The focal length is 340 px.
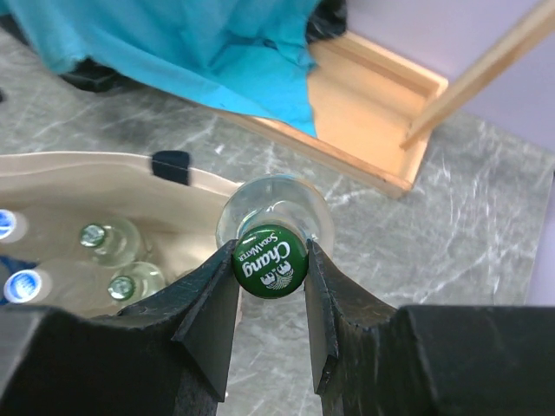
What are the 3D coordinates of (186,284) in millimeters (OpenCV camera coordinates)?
(-27, 22, 96)

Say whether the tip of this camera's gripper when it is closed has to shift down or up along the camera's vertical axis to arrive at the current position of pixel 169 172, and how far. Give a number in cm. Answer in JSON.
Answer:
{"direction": "up", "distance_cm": 4.9}

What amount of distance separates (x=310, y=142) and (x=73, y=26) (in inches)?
13.57

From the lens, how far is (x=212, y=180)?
321mm

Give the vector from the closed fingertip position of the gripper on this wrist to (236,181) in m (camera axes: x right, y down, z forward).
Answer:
(-0.076, -0.060, 0.428)

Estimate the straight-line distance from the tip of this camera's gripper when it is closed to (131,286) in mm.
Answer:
274

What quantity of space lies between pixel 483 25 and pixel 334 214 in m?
0.368

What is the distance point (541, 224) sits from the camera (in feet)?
2.093

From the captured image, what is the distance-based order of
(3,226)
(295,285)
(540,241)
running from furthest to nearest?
(540,241) → (3,226) → (295,285)

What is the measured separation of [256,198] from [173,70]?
0.399 m

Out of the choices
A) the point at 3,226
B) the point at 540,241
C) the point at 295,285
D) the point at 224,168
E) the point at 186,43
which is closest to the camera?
the point at 295,285

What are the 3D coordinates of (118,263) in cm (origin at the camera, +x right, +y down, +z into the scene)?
(-20.3, 7.0, 41.5)

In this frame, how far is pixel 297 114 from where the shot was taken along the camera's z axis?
597 millimetres

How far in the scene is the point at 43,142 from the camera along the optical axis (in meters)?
0.549

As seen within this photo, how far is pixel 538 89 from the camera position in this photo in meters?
0.568

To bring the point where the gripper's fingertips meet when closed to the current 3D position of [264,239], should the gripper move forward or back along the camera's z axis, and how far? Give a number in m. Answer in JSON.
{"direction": "back", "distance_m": 0.026}

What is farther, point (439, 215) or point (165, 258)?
point (439, 215)

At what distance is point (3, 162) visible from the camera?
0.973 ft

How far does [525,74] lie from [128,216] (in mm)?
662

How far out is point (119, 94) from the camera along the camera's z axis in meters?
0.584

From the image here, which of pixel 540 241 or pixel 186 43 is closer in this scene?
pixel 186 43

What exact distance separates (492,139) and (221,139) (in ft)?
1.721

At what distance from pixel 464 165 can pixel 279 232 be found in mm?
628

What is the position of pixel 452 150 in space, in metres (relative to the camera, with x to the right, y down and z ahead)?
(0.321, -0.106, 0.647)

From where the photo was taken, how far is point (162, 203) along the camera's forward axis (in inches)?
16.48

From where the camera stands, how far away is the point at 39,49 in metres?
0.385

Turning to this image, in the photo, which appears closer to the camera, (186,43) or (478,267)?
(186,43)
